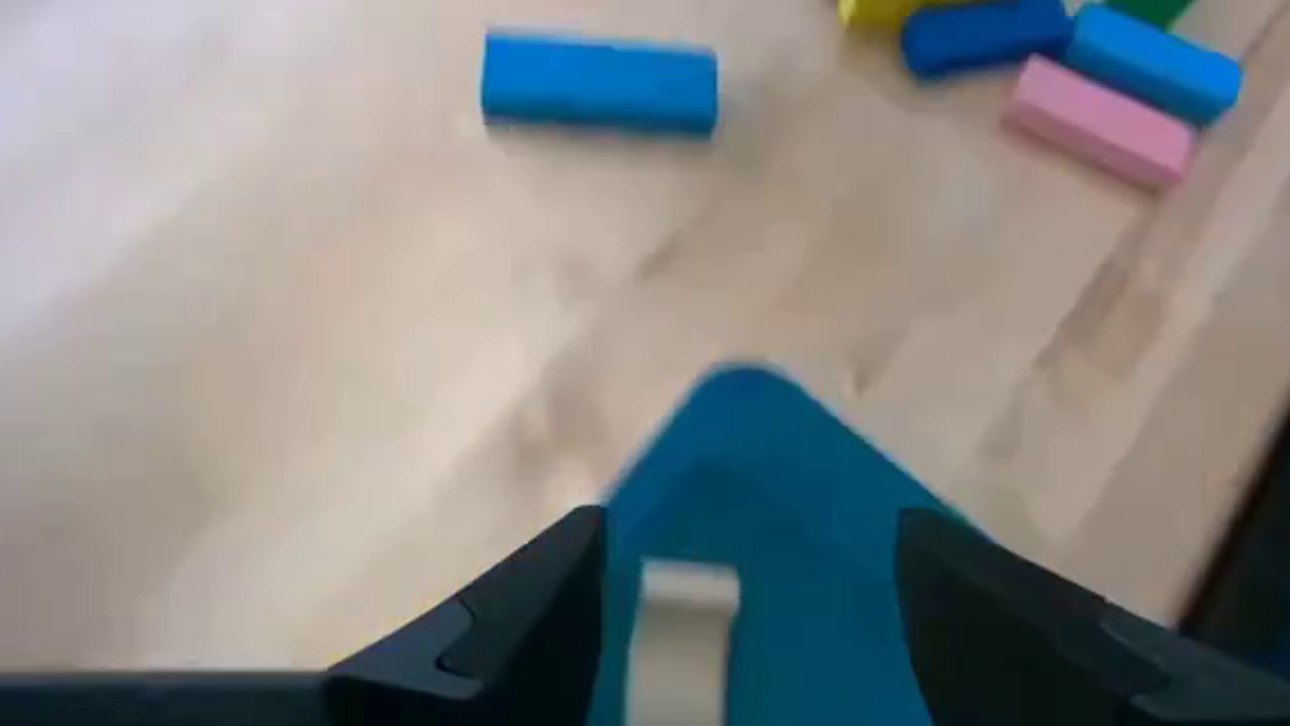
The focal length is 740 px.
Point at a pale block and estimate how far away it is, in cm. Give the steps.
Position in the image: (679, 667)
Endpoints: (627, 674), (727, 680)
Span in pixels = √((727 − 627)² + (680 − 674)²) = 100 px
Actual span ≈ 3.1 cm
Distance = focal length × actual span / span in pixels = 740 × 3.1 / 100 = 22.9 cm
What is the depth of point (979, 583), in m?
0.078
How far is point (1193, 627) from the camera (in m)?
0.267
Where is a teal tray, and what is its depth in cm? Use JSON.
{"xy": [840, 522], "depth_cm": 25.8}
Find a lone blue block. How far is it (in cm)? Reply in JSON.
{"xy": [601, 83], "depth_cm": 28.2}
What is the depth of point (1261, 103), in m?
0.335
